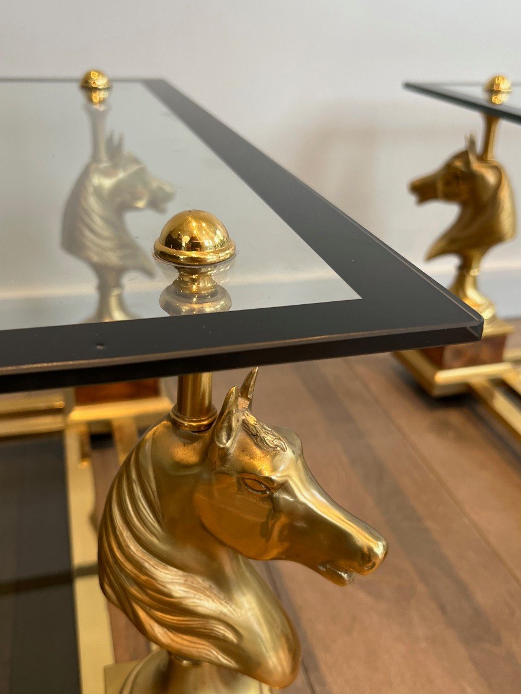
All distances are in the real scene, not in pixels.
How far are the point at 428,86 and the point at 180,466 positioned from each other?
0.96 metres

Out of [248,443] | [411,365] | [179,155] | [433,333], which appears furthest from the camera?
[411,365]

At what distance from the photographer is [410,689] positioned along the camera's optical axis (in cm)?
73

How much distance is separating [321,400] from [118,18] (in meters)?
0.77

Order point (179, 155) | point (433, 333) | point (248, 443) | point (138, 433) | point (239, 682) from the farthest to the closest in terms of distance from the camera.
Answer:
point (138, 433) > point (179, 155) > point (239, 682) > point (248, 443) > point (433, 333)

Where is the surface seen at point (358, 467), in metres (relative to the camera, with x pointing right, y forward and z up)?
(0.15, 1.09, -0.18)

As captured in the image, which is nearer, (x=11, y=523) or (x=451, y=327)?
(x=451, y=327)

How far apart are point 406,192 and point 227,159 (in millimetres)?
940

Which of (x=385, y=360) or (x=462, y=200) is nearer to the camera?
(x=462, y=200)

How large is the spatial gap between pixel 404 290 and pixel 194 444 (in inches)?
7.4

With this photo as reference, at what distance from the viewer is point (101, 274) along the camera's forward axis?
0.44m

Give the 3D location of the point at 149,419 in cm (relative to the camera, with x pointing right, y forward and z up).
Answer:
(-17, 109, -11)

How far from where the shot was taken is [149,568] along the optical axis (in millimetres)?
521

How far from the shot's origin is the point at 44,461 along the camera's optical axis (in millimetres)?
1022

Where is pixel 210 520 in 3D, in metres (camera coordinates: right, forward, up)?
(-0.04, 0.50, -0.12)

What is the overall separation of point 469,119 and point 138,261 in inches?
51.5

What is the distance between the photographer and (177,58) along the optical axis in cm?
132

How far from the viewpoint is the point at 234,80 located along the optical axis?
137cm

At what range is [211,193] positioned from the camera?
0.62 m

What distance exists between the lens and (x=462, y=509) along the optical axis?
39.9 inches

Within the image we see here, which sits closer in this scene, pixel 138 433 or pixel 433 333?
pixel 433 333

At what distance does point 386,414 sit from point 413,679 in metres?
0.55

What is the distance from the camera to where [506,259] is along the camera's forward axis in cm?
174
